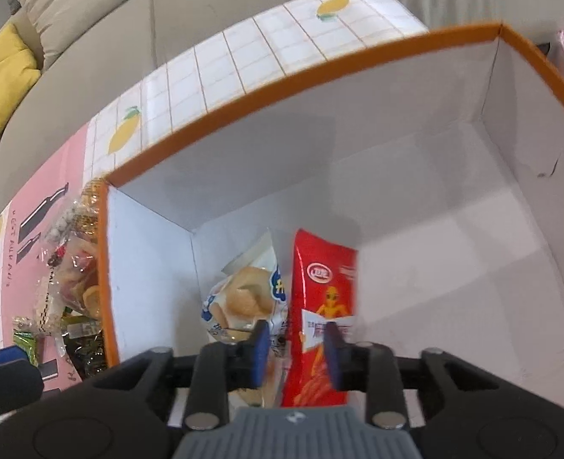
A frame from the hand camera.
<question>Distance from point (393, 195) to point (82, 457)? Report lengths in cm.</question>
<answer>~24.8 cm</answer>
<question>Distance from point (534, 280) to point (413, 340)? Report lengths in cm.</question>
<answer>~10.8 cm</answer>
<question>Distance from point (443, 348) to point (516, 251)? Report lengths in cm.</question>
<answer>~9.4 cm</answer>
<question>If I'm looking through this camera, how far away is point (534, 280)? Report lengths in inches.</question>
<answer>~7.2 in</answer>
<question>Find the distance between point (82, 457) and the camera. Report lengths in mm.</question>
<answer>~37 mm</answer>
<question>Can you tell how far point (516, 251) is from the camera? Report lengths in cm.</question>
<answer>~19.6 cm</answer>
